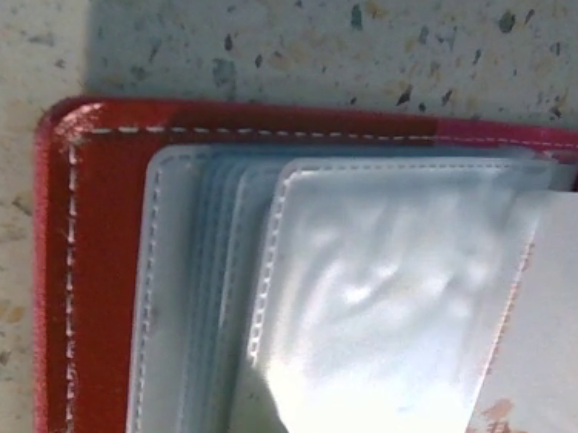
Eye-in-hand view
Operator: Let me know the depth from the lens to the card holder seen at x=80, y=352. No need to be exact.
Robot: That's 3 inches.
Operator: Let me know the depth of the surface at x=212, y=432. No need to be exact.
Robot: That's 3 inches.
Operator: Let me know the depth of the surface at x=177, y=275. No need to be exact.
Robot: That's 3 inches.
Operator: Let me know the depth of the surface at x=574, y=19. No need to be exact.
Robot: That's 4 inches.
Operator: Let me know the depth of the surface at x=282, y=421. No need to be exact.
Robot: That's 3 inches.
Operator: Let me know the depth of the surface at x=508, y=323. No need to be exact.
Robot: That's 4 inches.
